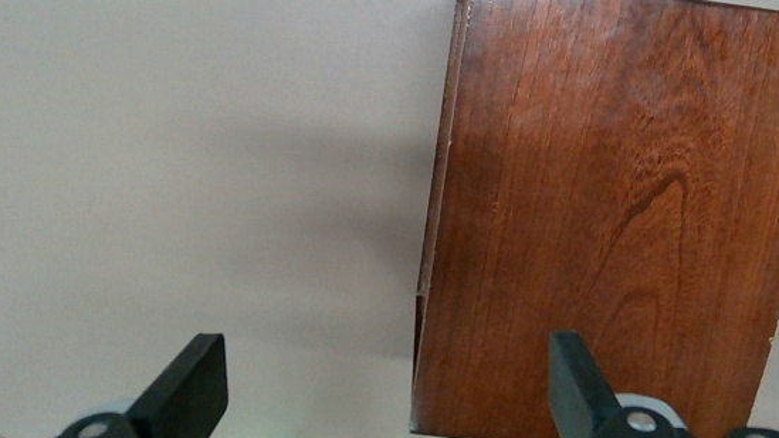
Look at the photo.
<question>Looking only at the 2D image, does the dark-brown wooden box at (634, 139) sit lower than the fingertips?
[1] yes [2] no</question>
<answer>[2]</answer>
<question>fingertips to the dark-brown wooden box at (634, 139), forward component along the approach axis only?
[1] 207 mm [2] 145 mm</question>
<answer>[1]</answer>
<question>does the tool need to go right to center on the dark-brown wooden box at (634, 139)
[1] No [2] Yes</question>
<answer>[2]</answer>
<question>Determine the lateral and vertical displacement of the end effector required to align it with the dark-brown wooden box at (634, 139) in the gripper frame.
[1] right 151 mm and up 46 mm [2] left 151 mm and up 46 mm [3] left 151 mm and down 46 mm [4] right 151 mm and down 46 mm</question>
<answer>[1]</answer>
